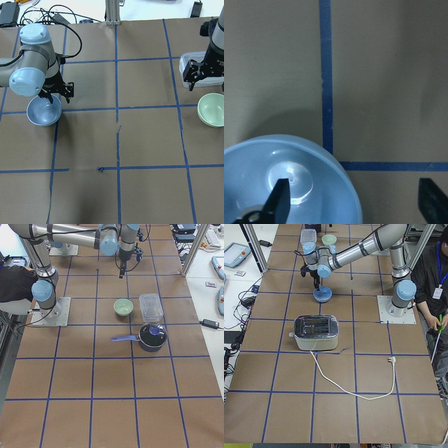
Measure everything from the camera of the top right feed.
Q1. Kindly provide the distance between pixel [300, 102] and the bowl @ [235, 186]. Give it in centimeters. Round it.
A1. 10 cm

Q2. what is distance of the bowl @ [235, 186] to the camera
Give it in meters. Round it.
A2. 0.20 m

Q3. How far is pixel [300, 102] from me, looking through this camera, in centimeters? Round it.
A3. 21 cm

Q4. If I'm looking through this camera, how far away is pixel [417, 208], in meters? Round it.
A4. 0.23 m

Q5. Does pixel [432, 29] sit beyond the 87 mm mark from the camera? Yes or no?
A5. yes

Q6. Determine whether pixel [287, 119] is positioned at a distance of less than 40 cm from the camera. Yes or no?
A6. yes

